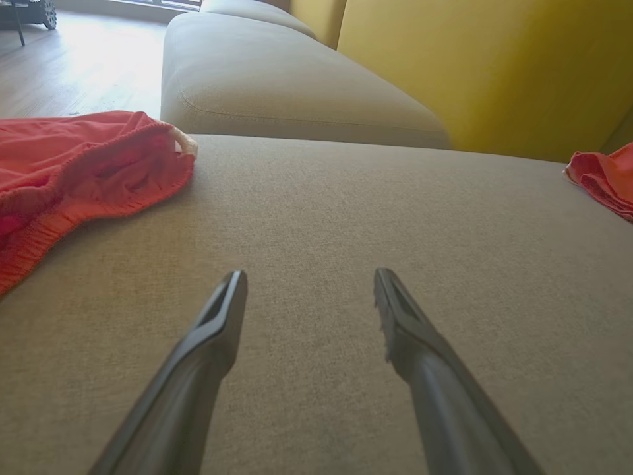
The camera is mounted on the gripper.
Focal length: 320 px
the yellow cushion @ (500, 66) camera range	634 mm
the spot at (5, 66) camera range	1440 mm
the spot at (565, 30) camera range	557 mm
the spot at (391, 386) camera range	139 mm
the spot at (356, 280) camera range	184 mm
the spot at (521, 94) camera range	617 mm
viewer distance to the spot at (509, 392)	148 mm
